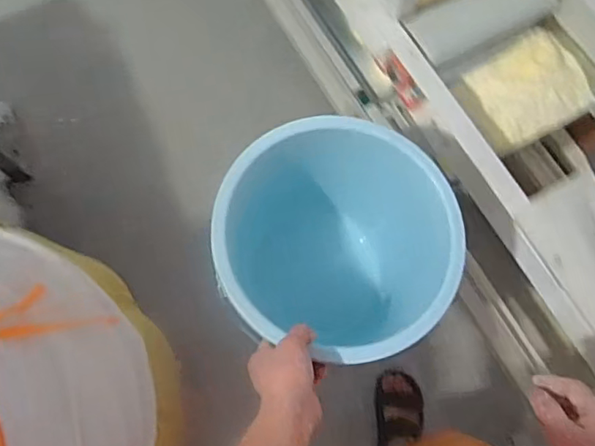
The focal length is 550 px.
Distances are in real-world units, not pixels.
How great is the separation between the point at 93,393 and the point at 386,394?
1.006 m

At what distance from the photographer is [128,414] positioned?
0.588 metres

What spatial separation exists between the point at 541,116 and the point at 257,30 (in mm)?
1176

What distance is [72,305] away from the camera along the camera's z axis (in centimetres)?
60.4

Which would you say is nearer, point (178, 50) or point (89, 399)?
point (89, 399)

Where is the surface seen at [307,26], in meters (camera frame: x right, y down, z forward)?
(0.027, -0.515, 1.445)

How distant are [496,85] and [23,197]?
131.7cm

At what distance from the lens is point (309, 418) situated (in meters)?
0.579

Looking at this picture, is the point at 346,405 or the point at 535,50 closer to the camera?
the point at 535,50

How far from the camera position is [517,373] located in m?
1.272

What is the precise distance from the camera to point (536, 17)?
3.617 feet

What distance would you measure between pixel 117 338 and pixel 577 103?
38.74 inches

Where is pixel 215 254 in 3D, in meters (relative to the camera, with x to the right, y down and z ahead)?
(-0.100, 0.038, 0.676)

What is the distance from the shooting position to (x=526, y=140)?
1.096 m

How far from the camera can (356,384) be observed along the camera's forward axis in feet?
4.706

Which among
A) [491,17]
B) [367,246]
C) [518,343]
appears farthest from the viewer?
[518,343]

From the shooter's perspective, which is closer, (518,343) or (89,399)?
(89,399)

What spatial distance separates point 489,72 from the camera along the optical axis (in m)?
1.125

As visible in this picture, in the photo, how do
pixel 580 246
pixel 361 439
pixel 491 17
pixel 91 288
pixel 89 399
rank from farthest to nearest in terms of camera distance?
1. pixel 361 439
2. pixel 491 17
3. pixel 580 246
4. pixel 91 288
5. pixel 89 399

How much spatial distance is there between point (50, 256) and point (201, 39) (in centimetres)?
155.7

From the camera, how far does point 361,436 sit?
141.3 cm

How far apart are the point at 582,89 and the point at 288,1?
760 millimetres

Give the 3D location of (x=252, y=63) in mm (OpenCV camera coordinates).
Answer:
(-165, -579, 1993)
